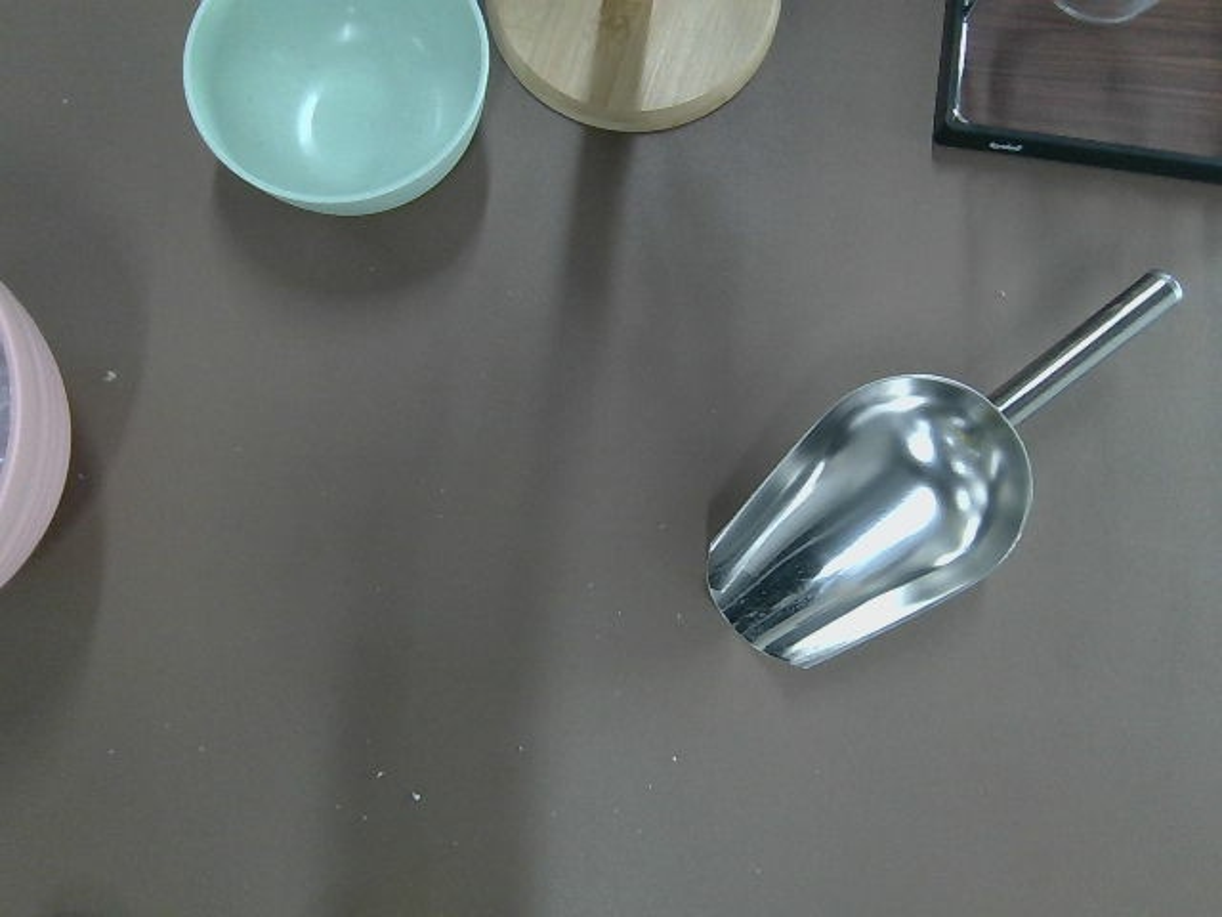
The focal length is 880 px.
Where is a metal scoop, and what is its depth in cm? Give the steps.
Location: (877, 518)
Endpoints: (910, 374), (1006, 559)
Apparent size = sqrt((1006 - 910)^2 + (559 - 374)^2) = 208 px
True size: about 9.1 cm
Distance from the camera = focal length * true size / apparent size = 880 * 9.1 / 208 = 38.5 cm
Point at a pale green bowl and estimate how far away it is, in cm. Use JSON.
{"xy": [337, 92], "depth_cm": 43.8}
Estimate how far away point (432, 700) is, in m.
0.406
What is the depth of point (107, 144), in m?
0.441
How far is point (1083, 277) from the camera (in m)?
0.435
